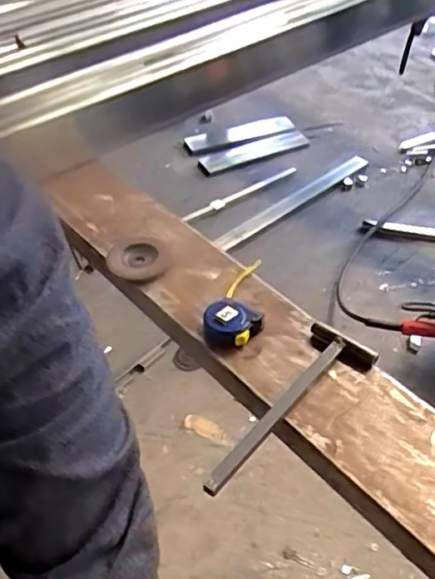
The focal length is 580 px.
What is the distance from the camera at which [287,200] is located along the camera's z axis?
2.111 meters

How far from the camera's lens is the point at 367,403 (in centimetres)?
69.4

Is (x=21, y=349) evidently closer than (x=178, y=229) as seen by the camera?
Yes

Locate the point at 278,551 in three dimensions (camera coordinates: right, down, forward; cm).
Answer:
(13.2, 57.0, 121.4)

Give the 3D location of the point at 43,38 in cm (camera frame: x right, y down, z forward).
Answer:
(-59.5, -85.0, 215.8)

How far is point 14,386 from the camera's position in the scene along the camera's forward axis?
290 millimetres

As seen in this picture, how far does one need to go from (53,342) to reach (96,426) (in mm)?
62

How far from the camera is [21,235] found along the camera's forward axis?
28.6cm

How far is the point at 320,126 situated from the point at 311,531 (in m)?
1.571

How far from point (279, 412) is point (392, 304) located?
3.483ft

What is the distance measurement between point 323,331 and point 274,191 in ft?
4.584

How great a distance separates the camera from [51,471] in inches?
11.93

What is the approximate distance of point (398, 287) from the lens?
1718 millimetres

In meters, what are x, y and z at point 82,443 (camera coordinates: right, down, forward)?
(-0.074, 0.085, 0.317)

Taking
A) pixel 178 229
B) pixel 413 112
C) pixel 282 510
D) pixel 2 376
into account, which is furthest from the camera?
pixel 413 112

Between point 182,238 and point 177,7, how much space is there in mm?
1240

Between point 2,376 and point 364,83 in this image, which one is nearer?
point 2,376

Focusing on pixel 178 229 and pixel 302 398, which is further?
pixel 178 229

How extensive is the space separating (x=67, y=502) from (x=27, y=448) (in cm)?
4.7

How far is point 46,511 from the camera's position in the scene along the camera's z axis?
31.7 cm

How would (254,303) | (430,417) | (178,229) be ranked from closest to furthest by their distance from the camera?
(430,417), (254,303), (178,229)

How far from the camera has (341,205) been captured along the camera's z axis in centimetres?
204.1

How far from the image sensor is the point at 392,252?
71.72 inches
